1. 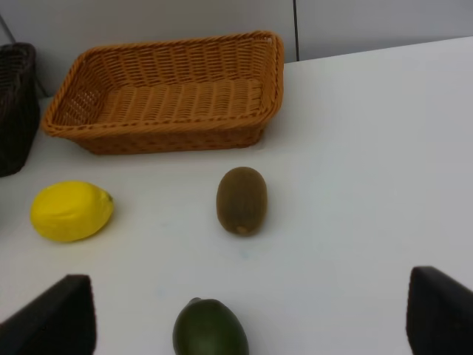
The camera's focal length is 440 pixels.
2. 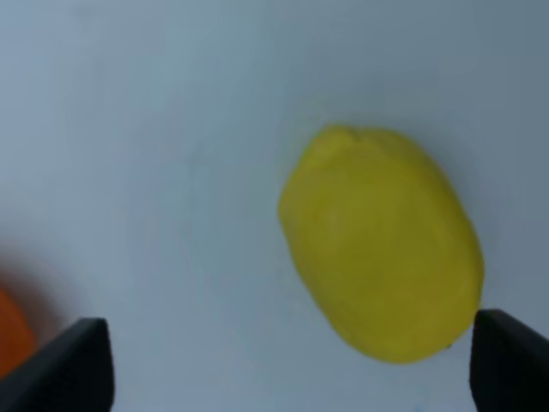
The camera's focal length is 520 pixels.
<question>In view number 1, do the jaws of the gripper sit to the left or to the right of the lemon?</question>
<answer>Right</answer>
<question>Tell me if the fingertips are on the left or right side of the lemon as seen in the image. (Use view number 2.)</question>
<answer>Left</answer>
